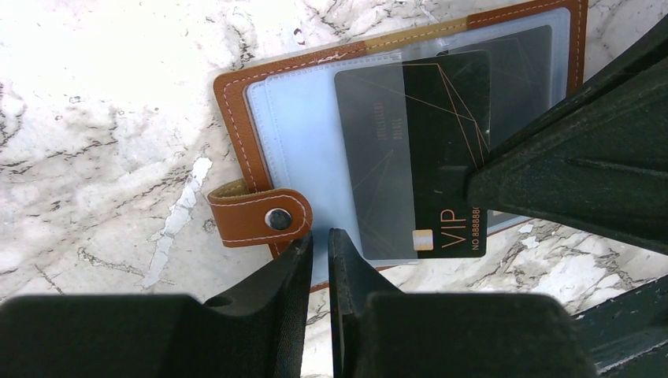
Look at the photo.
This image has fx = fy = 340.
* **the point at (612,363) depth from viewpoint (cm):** 25.7
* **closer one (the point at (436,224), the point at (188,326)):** point at (188,326)
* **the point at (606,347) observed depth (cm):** 24.9
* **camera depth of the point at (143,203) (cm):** 13.3
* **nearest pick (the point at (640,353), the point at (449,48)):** point at (449,48)
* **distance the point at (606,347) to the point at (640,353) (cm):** 3.9
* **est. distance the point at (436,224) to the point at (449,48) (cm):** 7.2
